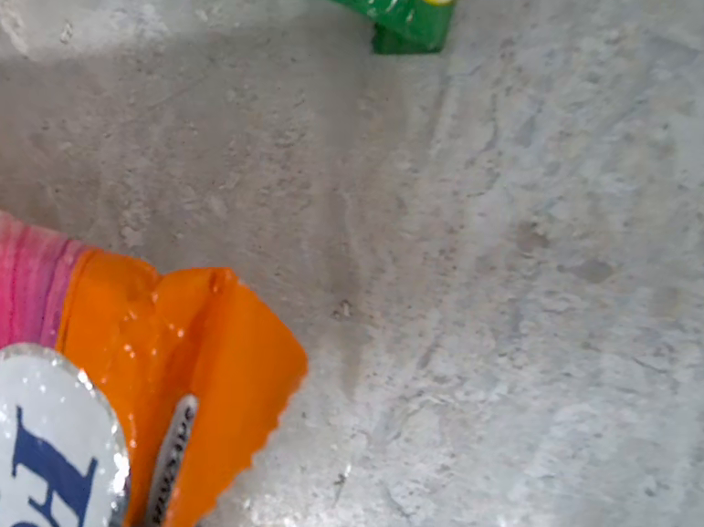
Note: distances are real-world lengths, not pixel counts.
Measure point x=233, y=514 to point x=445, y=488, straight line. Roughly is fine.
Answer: 0.05 m
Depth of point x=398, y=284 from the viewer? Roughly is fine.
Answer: 0.15 m
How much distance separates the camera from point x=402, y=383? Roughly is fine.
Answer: 0.15 m
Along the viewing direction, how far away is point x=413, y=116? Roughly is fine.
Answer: 0.14 m
